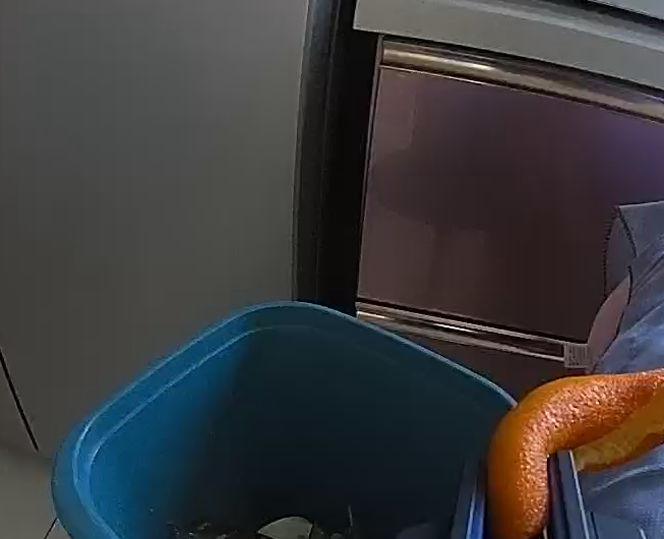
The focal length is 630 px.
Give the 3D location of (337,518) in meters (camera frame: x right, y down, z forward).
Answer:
(-0.003, 0.170, 0.413)

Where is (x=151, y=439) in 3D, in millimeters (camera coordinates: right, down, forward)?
(-103, 88, 324)

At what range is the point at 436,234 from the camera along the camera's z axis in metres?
0.703

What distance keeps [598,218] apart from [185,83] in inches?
17.92

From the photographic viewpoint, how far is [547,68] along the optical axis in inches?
22.80

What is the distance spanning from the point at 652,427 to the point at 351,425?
272 millimetres

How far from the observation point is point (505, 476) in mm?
104

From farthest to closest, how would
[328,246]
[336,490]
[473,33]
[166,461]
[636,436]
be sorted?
1. [328,246]
2. [473,33]
3. [336,490]
4. [166,461]
5. [636,436]

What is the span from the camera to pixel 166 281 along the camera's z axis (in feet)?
2.373

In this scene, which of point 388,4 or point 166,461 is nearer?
point 166,461

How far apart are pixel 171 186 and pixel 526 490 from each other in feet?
1.989

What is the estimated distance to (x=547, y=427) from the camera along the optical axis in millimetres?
113

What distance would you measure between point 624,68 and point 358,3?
27.4 cm

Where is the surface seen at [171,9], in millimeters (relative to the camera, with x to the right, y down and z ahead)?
(-168, -245, 557)

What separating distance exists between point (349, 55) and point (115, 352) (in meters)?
0.485

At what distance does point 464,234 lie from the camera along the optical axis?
2.271ft

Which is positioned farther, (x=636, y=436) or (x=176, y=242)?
(x=176, y=242)

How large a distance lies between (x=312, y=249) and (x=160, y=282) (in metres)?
0.190

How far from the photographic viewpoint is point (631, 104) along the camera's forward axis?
1.840 ft

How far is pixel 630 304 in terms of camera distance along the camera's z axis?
36.1 cm

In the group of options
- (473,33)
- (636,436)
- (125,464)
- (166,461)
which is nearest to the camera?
(636,436)

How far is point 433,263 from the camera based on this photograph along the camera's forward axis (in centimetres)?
72.3

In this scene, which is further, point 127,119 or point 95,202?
point 95,202
